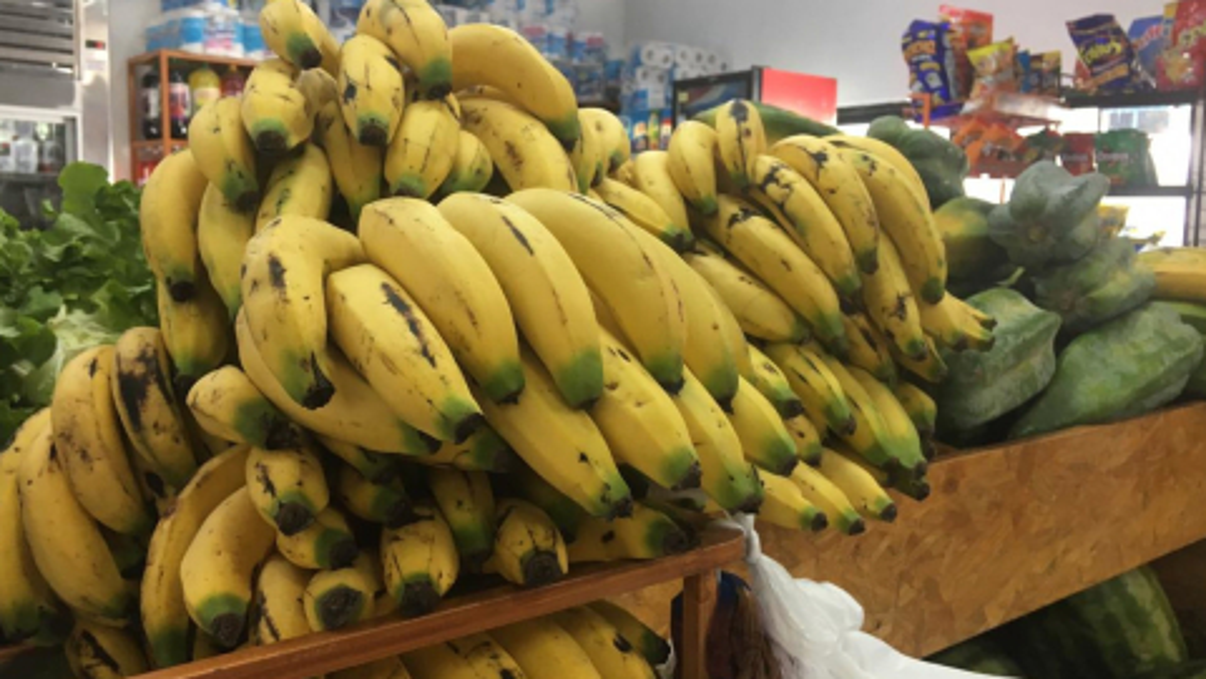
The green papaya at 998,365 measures ten centimetres across.
